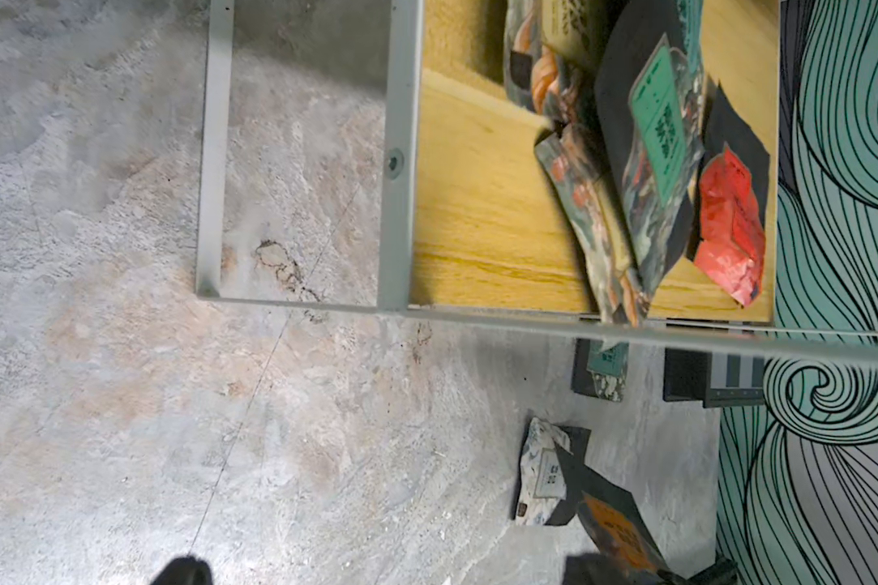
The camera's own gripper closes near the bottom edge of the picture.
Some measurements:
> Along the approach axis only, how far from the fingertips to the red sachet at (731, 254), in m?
~0.169 m
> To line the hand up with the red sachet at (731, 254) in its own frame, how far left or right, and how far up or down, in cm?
right 16.1 cm and down 2.0 cm
